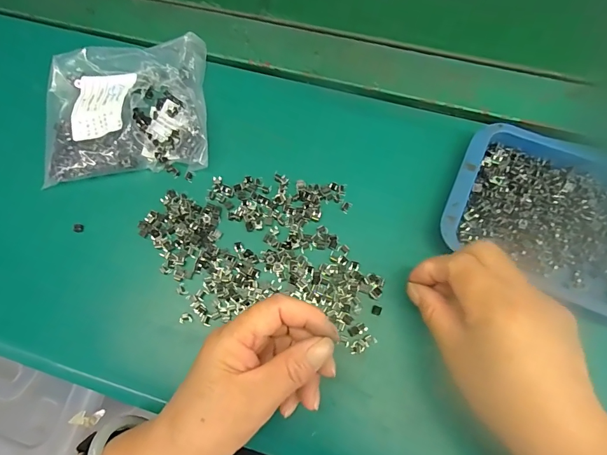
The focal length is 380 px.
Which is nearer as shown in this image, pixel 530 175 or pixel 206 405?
pixel 206 405

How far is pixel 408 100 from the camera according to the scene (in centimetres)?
35.3

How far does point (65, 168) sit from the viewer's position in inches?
12.22

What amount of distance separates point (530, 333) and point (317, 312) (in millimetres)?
110

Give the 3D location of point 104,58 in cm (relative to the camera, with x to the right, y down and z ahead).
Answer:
(-18.5, -15.6, 34.5)

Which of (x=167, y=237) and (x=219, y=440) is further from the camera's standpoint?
(x=167, y=237)

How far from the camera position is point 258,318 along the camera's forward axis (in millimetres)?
219

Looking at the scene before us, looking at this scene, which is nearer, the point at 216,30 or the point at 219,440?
the point at 219,440

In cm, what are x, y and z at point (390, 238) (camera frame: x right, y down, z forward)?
(8.0, 1.1, 36.4)

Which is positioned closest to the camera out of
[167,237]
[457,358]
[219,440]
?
[219,440]

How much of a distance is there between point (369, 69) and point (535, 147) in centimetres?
15.2

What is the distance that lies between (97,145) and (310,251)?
200 millimetres

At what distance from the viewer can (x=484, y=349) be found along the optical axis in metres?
0.212

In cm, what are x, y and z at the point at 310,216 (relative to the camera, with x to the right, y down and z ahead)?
(0.4, -0.9, 31.2)

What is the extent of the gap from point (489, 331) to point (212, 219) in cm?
20.9

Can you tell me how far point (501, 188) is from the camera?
0.313m

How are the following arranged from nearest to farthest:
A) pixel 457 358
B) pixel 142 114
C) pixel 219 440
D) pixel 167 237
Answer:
1. pixel 219 440
2. pixel 457 358
3. pixel 167 237
4. pixel 142 114

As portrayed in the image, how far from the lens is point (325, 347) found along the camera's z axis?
22.6cm

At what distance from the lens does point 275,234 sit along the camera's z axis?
307 mm

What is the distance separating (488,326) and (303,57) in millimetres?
279

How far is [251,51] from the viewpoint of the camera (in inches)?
14.27

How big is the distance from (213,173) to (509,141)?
0.243m

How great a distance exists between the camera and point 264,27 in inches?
14.58
